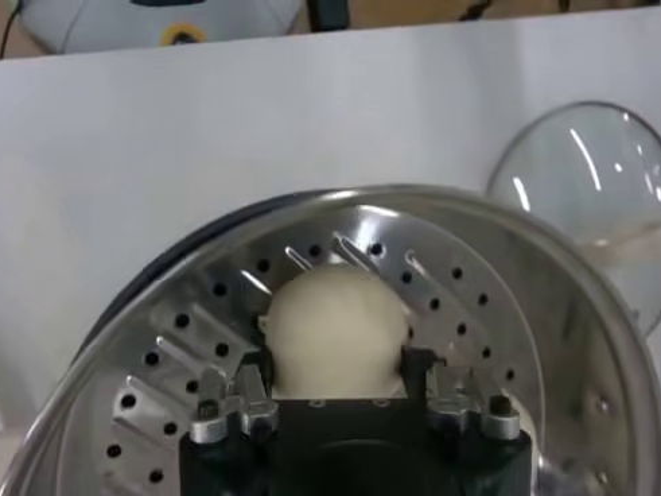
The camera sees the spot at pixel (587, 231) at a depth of forty-nine centimetres.
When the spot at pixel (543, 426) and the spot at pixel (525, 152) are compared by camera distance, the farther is the spot at pixel (525, 152).
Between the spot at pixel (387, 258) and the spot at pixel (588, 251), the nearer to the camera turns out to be the spot at pixel (387, 258).
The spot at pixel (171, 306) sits twenty-one centimetres from the camera.
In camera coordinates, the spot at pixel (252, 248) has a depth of twenty-two centimetres.
